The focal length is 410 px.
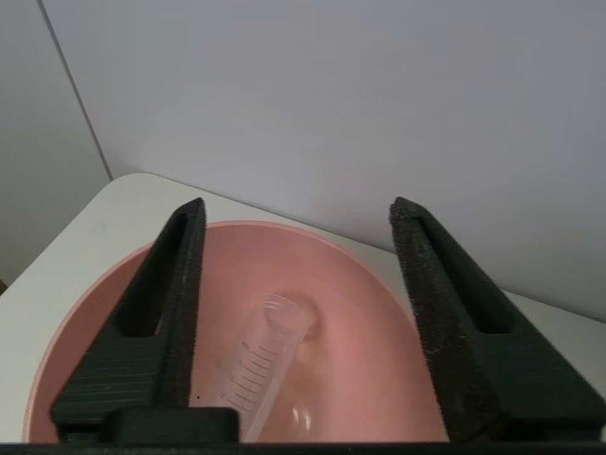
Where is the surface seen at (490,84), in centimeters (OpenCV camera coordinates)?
(8.0, -6.1, 18.1)

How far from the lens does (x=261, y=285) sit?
216mm

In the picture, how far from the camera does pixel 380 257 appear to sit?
28.6 cm

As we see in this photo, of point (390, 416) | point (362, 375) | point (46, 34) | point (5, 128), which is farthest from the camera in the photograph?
point (5, 128)

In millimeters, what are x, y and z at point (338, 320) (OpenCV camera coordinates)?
(17, 47, 208)

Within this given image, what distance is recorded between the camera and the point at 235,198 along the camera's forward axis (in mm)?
304

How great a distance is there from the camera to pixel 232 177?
0.284 m

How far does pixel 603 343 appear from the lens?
25.6cm

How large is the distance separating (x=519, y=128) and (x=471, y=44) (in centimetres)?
4.7

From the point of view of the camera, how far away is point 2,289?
104.9 cm

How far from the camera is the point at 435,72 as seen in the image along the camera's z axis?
184 mm

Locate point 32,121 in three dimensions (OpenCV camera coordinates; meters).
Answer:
(-0.218, -0.085, 0.307)

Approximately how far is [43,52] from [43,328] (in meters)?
0.176

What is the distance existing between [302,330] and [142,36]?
18.2 centimetres

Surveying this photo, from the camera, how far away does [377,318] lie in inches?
7.47

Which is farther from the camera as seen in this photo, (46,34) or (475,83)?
(46,34)

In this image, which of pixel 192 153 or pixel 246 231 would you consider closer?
pixel 246 231

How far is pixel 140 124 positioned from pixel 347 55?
15.5 centimetres

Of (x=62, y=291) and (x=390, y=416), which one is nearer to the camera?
(x=390, y=416)

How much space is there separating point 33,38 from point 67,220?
236 mm

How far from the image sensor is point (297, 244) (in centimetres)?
20.1

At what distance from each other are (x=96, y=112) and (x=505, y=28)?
0.252 m

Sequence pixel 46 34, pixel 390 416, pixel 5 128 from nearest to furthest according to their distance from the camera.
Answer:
pixel 390 416 → pixel 46 34 → pixel 5 128
